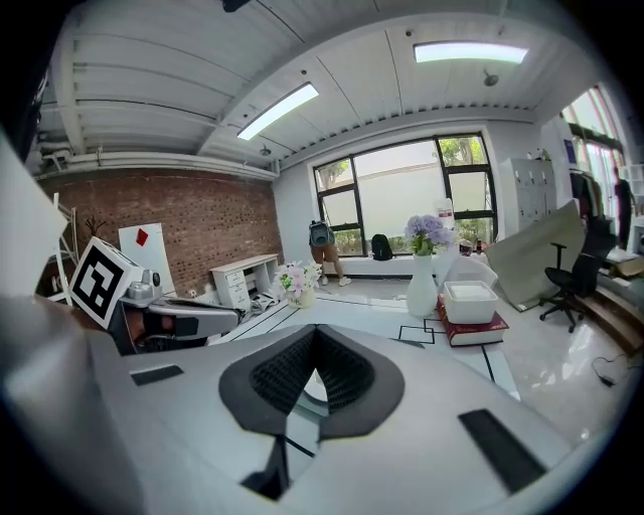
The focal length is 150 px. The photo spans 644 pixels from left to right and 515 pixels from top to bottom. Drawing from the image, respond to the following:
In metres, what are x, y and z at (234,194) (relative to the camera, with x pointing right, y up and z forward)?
(-1.825, 1.244, 2.898)

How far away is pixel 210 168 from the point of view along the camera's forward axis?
2307 mm

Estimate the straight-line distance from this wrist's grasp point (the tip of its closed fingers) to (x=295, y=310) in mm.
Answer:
565

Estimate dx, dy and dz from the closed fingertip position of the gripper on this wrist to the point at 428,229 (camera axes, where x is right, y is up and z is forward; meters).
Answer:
(0.291, 0.112, 0.239)

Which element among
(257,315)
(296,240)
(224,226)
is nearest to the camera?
(257,315)

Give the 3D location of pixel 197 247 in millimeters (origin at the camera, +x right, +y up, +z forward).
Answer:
(-2154, 77, 2250)

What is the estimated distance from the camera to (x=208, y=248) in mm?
2428

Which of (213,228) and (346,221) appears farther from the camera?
(346,221)

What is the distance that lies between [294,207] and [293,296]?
329.4 centimetres

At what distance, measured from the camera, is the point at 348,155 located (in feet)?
9.72

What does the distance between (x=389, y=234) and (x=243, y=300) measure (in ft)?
9.92

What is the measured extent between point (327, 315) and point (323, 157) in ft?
11.02

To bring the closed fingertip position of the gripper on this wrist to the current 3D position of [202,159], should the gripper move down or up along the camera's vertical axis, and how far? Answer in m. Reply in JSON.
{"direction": "up", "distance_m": 1.635}

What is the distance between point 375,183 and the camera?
9.406ft

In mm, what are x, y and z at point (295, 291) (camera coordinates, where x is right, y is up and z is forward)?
(-93, -149, 563)

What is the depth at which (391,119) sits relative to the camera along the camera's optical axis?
205.1 centimetres

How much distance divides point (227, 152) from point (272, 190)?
1.52 meters

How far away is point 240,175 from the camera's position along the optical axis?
2.99 metres

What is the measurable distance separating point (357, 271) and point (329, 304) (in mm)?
2507

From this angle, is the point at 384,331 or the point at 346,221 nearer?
the point at 384,331

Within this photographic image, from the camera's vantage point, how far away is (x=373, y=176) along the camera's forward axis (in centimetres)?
285.4

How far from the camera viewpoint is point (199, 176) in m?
2.22

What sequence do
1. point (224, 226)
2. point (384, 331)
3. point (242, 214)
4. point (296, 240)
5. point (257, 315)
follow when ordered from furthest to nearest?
point (296, 240) > point (242, 214) > point (224, 226) > point (257, 315) > point (384, 331)

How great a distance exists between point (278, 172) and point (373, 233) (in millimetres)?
2696

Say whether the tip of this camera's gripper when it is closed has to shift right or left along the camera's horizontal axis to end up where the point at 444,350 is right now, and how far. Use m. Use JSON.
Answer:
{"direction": "right", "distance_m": 0.316}

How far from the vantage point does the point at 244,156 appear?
2792 millimetres

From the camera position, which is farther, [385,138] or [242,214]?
[242,214]
